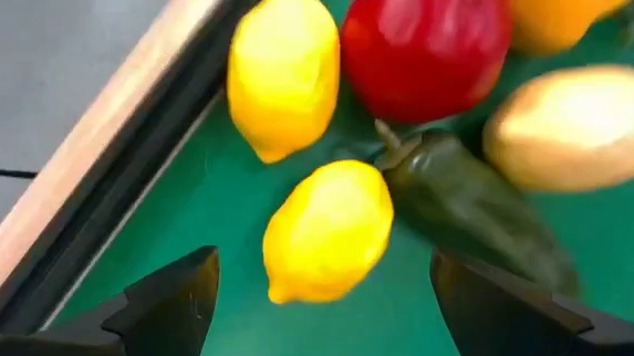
If objects in the photo were listed from top to bottom, which of the red apple or the lemon would come earlier?
Answer: the red apple
Would a robot be mistaken if it reported that the lemon appears left of the dark green cucumber in the camera image?
Answer: no
If a crop mistakenly cut the red apple out of the photo, which half was removed, right or left?
Answer: right
Leave the leftmost of the two items and take the other. Which one gets taken, the lemon or the dark green cucumber?
Answer: the dark green cucumber
Rejecting the object shown lower in the frame, which of the dark green cucumber or the red apple would be chosen?
Answer: the red apple
For the slowest grab of the red apple, should the gripper parked at the left or right edge of the picture be used?
Answer: left
